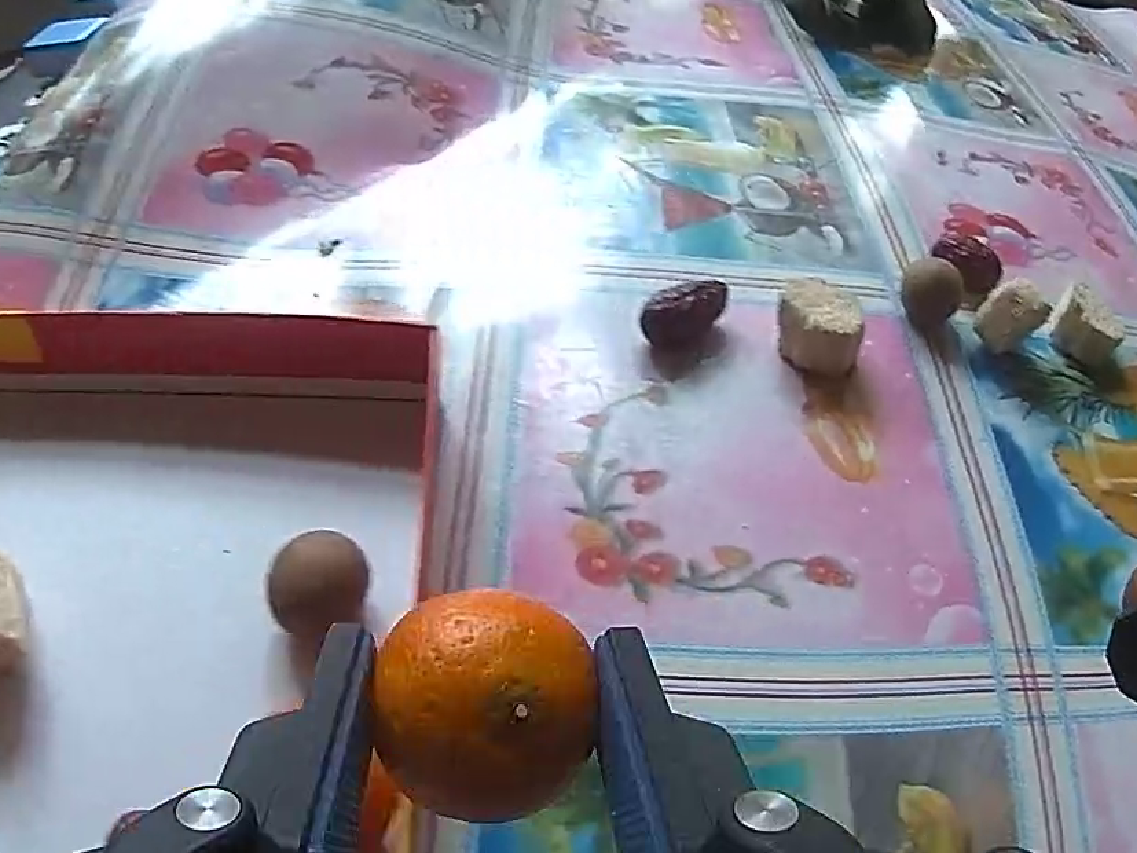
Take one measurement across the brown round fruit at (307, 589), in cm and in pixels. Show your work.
True size ≈ 2.5 cm
Edge pixels: (271, 610), (365, 556)
Size in pixels = √((365 - 271)² + (610 - 556)²) = 108 px
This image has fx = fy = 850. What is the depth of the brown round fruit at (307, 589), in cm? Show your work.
Depth = focal length · true size / size in pixels = 850 · 2.5 / 108 = 19.7 cm
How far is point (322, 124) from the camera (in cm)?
32.7
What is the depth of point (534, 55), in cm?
37.7
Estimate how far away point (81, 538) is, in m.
0.21
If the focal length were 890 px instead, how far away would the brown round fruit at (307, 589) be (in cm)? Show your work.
Depth = focal length · true size / size in pixels = 890 · 2.5 / 108 = 20.6 cm
